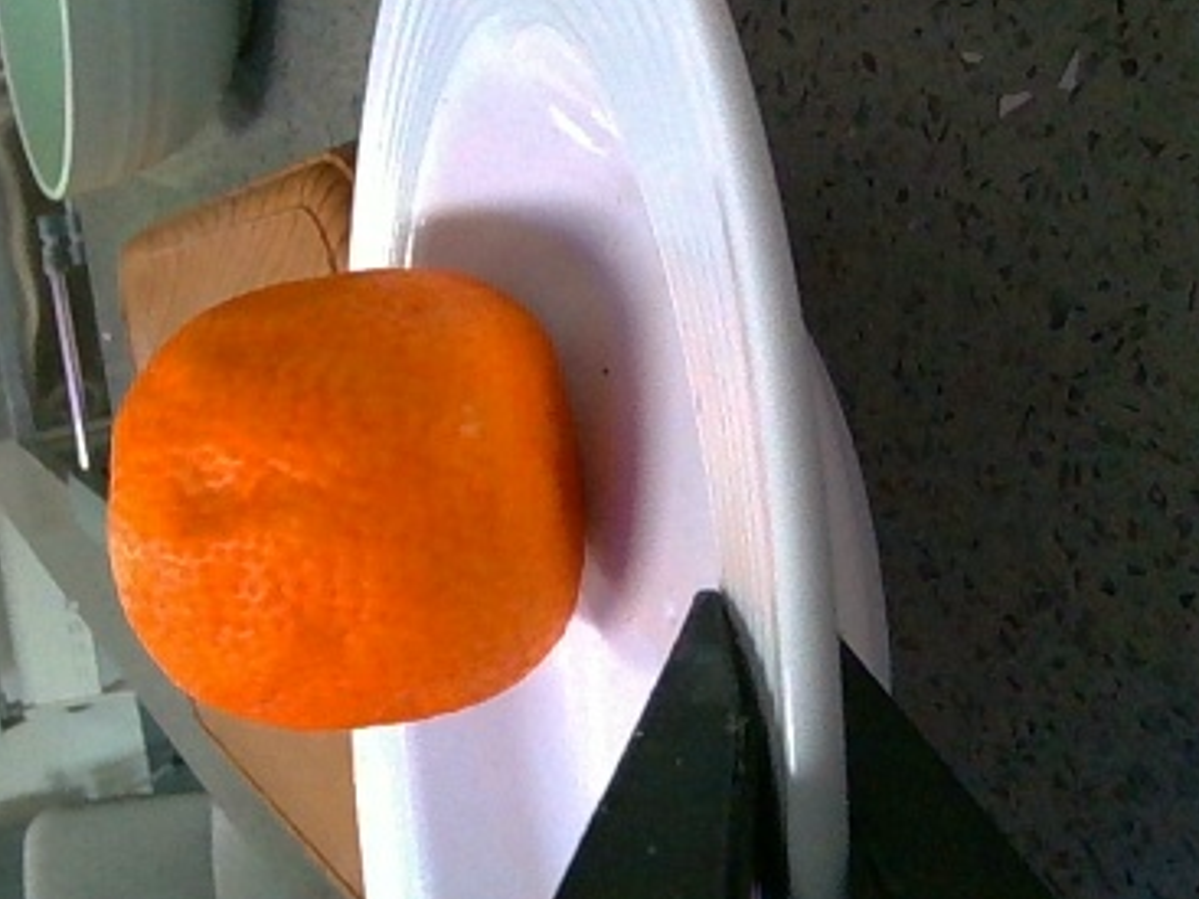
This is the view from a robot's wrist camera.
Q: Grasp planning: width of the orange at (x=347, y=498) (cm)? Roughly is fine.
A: 6
